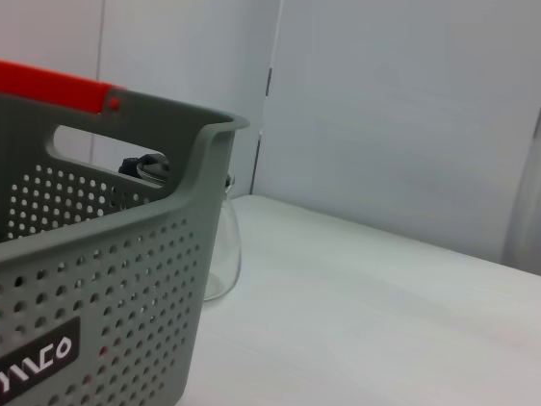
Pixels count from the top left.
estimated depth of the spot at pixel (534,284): 76.1 cm
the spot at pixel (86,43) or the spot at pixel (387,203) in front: The spot at pixel (86,43)
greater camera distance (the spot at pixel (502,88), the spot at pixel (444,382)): The spot at pixel (502,88)
